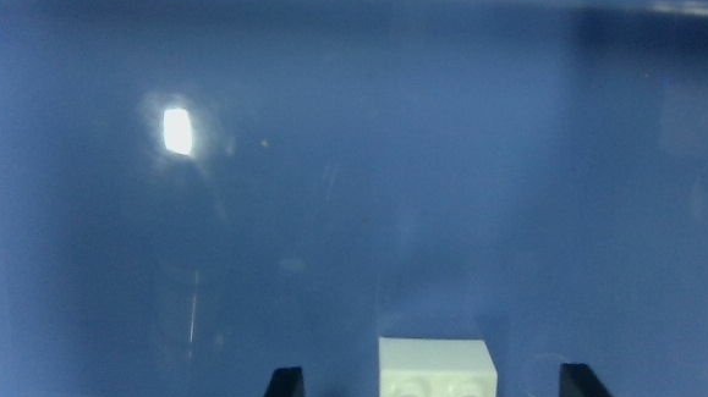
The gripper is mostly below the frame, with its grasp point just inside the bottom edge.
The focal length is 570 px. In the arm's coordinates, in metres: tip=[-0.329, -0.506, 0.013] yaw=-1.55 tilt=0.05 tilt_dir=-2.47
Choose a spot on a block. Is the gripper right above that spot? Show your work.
Block: pixel (437, 384)
Going straight down, the gripper lands at: (428, 391)
Gap right in the image: about 0.001 m
Gap up in the image: about 0.004 m
Image right, in the arm's axes = (cos(yaw), sin(yaw)) = (cos(-1.55), sin(-1.55)) = (0.021, -1.000)
Image up, in the arm's axes = (-sin(yaw), cos(yaw)) = (1.000, 0.021)
Move = gap right * image right + gap up * image up = 0.001 * (0.021, -1.000) + 0.004 * (1.000, 0.021) = (0.004, -0.001) m
Target = tip + move = (-0.329, -0.506) + (0.004, -0.001) = (-0.325, -0.507) m
Distance to move = sqrt(0.004^2 + (-0.001)^2) = 0.004 m
Lined up (within 0.02 m)? 0.004 < 0.02, so yes
